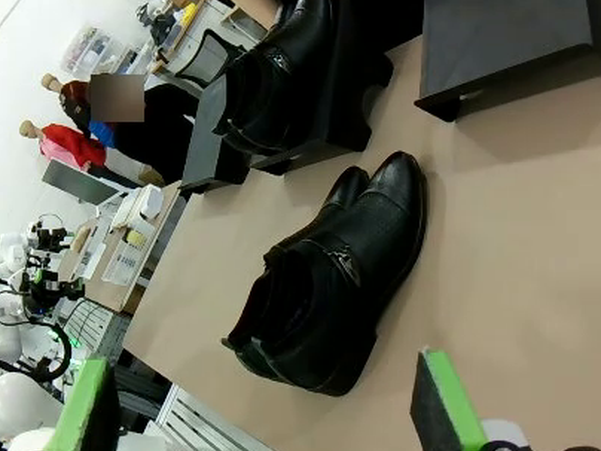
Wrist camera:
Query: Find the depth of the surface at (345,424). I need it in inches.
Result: 19.2 in.
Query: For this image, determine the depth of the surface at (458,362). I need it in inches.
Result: 16.6 in.
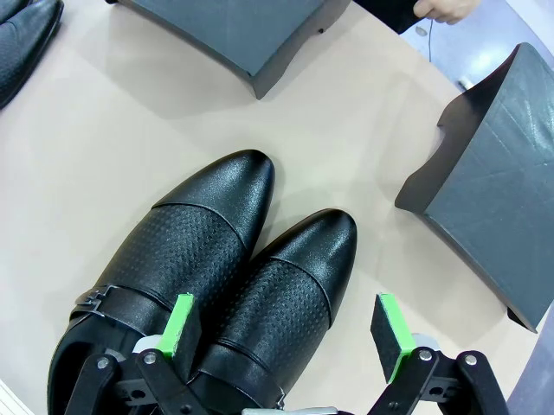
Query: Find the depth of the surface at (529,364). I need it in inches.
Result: 12.3 in.
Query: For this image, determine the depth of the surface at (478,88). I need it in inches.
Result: 10.4 in.
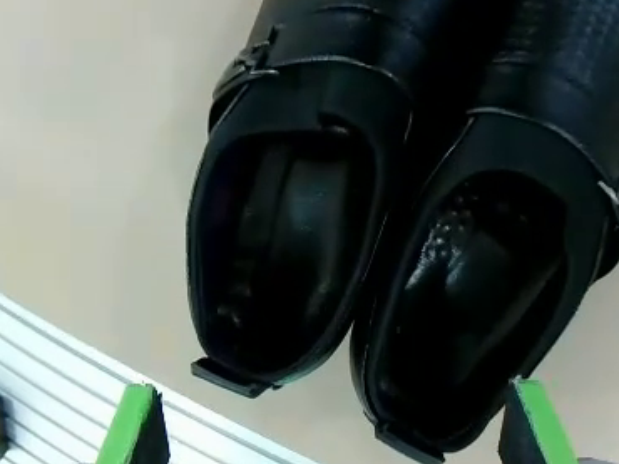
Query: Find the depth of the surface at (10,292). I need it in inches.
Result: 13.3 in.
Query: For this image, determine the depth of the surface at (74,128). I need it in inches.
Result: 12.0 in.
